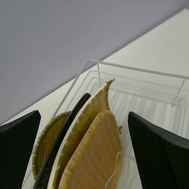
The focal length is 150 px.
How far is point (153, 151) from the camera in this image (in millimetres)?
88

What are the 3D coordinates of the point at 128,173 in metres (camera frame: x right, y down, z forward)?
(0.083, 0.194, 0.380)

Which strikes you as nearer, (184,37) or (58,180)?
(58,180)

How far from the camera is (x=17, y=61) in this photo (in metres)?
0.43

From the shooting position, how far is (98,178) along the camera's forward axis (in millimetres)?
296

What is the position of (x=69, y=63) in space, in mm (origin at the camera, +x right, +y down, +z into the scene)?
(-91, -109, 550)

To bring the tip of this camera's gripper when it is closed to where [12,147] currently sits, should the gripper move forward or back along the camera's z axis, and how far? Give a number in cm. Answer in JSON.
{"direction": "back", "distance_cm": 5.3}

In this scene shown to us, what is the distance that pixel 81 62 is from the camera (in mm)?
578

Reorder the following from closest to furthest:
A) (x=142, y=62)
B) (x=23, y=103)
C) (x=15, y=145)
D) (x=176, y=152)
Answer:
(x=176, y=152)
(x=15, y=145)
(x=23, y=103)
(x=142, y=62)

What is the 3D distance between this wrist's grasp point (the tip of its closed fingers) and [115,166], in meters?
0.26

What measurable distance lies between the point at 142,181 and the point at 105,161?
22.5cm

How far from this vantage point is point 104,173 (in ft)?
1.05

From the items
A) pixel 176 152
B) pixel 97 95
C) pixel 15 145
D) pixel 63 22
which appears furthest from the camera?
pixel 63 22

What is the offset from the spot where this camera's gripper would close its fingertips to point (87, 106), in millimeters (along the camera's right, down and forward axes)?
(0, -1, 86)

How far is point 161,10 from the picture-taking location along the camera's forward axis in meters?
0.67

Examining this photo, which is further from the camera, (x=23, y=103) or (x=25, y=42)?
(x=23, y=103)

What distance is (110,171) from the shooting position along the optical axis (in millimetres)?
337

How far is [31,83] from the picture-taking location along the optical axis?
50.6 cm

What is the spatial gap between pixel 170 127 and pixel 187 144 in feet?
1.32

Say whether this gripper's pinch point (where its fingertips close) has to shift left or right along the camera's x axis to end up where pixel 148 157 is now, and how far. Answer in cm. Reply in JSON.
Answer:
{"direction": "right", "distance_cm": 4.5}

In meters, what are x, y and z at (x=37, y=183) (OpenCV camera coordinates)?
(-0.070, 0.109, 0.184)

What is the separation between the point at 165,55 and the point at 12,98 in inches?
22.66

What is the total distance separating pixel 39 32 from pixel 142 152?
1.385 feet

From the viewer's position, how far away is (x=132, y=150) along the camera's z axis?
1.351ft

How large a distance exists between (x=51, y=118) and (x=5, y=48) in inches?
9.60

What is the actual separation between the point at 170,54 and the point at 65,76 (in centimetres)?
40.8

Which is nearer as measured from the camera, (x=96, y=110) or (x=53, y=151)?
(x=53, y=151)
